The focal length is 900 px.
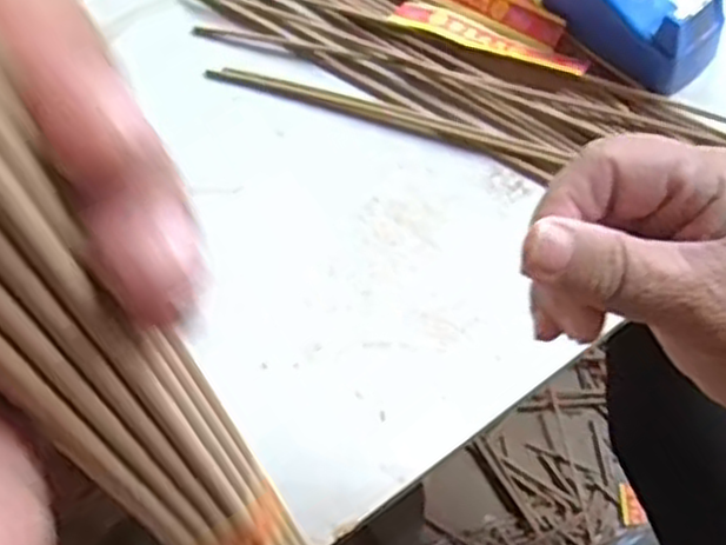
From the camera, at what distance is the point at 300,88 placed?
1.700 feet

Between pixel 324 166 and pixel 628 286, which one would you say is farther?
pixel 324 166

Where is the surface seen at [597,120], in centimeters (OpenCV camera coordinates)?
(12.8, -8.3, 47.9)

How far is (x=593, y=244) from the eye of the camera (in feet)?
0.78

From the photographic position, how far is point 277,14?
1.784ft

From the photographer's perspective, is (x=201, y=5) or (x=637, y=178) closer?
(x=637, y=178)

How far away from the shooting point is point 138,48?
0.55m

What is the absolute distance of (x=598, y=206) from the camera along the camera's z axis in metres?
0.25

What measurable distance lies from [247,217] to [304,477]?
0.470 ft

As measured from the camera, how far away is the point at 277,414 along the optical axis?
1.428 ft

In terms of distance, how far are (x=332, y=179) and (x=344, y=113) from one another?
4.2 centimetres

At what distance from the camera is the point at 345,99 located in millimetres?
511

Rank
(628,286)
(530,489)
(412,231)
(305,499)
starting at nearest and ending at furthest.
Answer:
(628,286), (305,499), (412,231), (530,489)

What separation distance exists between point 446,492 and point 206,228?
17.48 inches

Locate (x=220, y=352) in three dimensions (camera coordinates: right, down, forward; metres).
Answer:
(-0.066, 0.039, 0.453)

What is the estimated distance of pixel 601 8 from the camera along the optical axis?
472mm

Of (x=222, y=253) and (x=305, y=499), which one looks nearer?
(x=305, y=499)

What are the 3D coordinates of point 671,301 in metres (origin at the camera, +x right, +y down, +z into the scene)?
(0.084, 0.008, 0.235)

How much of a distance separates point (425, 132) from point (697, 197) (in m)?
0.27

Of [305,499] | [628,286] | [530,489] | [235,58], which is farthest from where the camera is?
[530,489]

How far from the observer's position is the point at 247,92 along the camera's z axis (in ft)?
1.71

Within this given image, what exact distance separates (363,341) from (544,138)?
14.6 centimetres

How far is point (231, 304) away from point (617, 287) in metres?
0.26
